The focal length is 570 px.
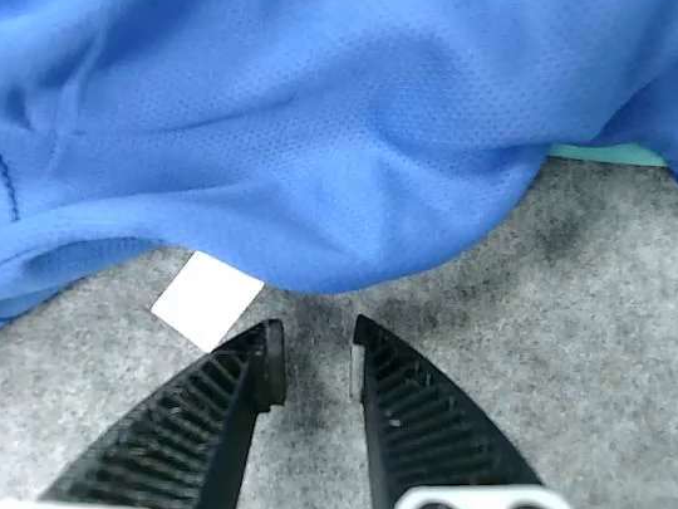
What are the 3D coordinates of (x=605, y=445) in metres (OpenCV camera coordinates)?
(0.070, 0.050, 0.157)

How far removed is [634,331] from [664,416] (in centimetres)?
2.3

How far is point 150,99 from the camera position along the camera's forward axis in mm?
135

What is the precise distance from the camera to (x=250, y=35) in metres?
0.126

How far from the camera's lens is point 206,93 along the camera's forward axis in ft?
0.431

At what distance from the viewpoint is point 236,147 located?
0.443ft

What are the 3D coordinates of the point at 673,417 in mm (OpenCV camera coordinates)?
(88, 43, 158)

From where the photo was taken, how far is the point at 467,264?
6.33 inches

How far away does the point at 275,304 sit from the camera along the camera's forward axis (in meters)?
0.159

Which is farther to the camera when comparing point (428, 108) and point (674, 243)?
point (674, 243)

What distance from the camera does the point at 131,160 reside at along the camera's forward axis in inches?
5.64

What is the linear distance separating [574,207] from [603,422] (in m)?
0.058

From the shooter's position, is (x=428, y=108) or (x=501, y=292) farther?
(x=501, y=292)

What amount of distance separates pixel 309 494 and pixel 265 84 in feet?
0.348

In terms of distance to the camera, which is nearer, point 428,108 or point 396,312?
point 428,108

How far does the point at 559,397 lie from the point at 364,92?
9.8 cm

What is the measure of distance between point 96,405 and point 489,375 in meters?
0.107

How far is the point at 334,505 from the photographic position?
15.4cm

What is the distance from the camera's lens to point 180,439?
3.53 inches

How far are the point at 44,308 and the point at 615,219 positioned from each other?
6.30 inches

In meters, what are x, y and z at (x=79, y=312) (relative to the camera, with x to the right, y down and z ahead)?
(-0.072, 0.016, 0.156)
